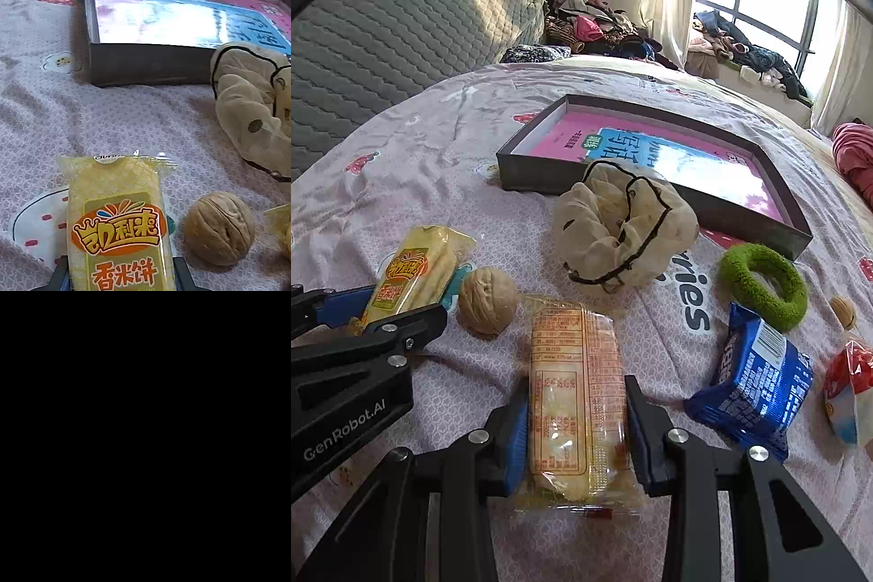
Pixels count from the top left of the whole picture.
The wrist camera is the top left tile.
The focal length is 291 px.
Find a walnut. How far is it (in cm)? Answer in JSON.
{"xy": [218, 228], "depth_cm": 12.0}
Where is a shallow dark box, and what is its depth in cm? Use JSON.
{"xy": [129, 60], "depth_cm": 19.2}
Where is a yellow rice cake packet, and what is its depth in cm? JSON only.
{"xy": [119, 243], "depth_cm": 10.6}
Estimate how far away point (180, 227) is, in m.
0.138
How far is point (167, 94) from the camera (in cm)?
20.0
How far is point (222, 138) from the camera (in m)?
0.178
